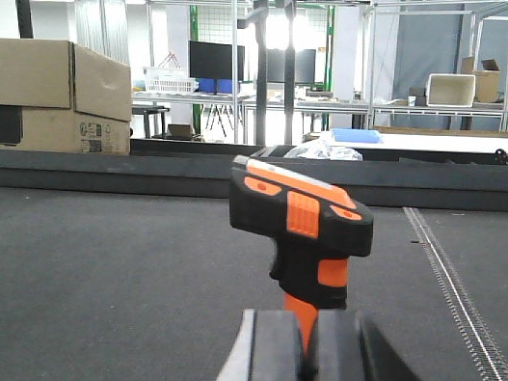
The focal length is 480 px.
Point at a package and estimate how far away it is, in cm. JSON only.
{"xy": [65, 95], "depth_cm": 96.1}
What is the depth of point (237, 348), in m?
0.102
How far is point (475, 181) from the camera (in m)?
0.926
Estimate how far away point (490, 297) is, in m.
0.563
